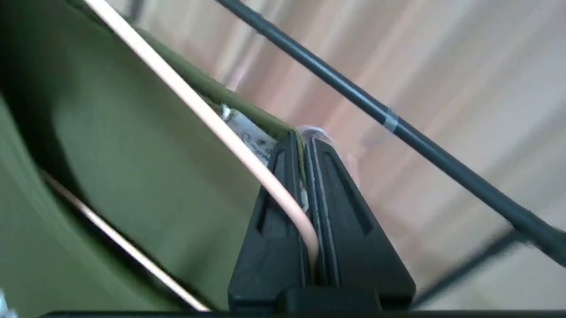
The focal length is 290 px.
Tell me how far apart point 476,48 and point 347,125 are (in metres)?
0.277

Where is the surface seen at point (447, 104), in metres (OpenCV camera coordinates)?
(0.326, -0.105, 0.558)

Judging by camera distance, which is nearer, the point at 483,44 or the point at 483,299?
the point at 483,44

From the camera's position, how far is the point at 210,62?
2.485ft

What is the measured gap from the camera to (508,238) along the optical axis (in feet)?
1.089

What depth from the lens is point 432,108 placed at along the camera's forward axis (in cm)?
57.0

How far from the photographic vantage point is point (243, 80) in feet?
2.376

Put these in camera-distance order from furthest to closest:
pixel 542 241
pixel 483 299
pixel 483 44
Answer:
pixel 483 299
pixel 483 44
pixel 542 241

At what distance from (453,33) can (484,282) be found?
581mm

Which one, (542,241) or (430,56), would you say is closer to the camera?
(542,241)

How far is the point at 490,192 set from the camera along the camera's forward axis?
12.80 inches

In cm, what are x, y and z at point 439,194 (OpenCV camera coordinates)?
(35.1, 8.1, 63.4)

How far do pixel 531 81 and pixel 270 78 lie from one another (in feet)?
1.690

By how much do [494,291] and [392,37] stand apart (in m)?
0.642

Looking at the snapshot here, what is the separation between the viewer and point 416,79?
1.850 ft

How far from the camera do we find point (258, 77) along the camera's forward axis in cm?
71.5

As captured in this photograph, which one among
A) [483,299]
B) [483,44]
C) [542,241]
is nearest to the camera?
[542,241]

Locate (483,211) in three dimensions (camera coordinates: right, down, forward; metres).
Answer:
(0.444, 0.117, 0.624)

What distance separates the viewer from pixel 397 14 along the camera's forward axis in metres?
0.541

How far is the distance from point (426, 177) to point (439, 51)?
0.263m

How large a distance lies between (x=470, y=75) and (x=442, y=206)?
28.6 centimetres

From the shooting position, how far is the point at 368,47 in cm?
58.1
